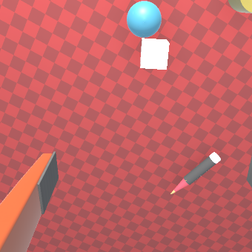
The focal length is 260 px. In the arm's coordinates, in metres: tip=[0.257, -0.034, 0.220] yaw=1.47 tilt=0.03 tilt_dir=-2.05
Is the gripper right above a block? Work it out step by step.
Block: at (154, 53)
Spot straight below the gripper: (142, 56)
Error right in the image ≈ 0.015 m
Error up in the image ≈ 0.003 m
Image right, in the arm's axes = (cos(yaw), sin(yaw)) = (cos(1.47), sin(1.47)) = (0.101, 0.995)
Image up, in the arm's axes = (-sin(yaw), cos(yaw)) = (-0.995, 0.101)
Move = error right · image right + error up · image up = 0.015 · (0.101, 0.995) + 0.003 · (-0.995, 0.101) = (-0.001, 0.015) m
Goal = tip + move = (0.257, -0.034) + (-0.001, 0.015) = (0.256, -0.019) m
Length of the move = √((-0.001)² + 0.015²) = 0.015 m
Lined up (within 0.02 m)? 0.015 < 0.02, so yes
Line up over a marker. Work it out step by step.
Marker: at (198, 171)
Spot straight below the gripper: (142, 56)
Error right in the image ≈ 0.094 m
Error up in the image ≈ -0.182 m
Image right, in the arm's axes = (cos(yaw), sin(yaw)) = (cos(1.47), sin(1.47)) = (0.101, 0.995)
Image up, in the arm's axes = (-sin(yaw), cos(yaw)) = (-0.995, 0.101)
Move = error right · image right + error up · image up = 0.094 · (0.101, 0.995) + (-0.182) · (-0.995, 0.101) = (0.191, 0.075) m
Goal = tip + move = (0.257, -0.034) + (0.191, 0.075) = (0.448, 0.041) m
Length of the move = √(0.191² + 0.075²) = 0.205 m
Lined up to begin with (within 0.02 m)? 0.205 ≥ 0.02, so no
